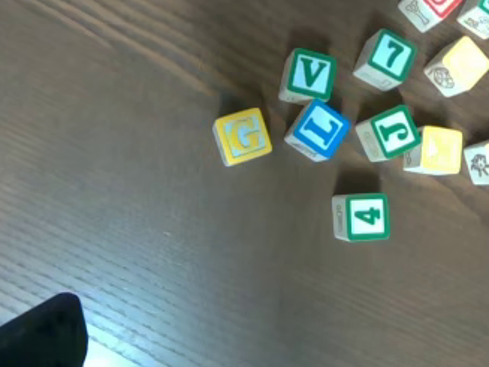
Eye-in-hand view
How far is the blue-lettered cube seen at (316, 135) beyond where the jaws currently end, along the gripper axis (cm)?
22.2 cm
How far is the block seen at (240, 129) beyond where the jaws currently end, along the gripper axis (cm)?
21.3 cm
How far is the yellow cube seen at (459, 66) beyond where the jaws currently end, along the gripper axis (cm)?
27.0 cm
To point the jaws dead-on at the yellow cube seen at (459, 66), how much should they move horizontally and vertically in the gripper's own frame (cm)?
11.7 cm right; 2.8 cm down
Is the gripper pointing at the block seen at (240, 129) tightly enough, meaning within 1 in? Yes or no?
no
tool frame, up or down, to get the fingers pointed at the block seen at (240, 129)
down
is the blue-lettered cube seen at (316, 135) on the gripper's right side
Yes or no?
yes
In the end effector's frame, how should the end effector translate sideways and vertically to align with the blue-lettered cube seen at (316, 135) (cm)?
1.2 cm right; 6.0 cm down
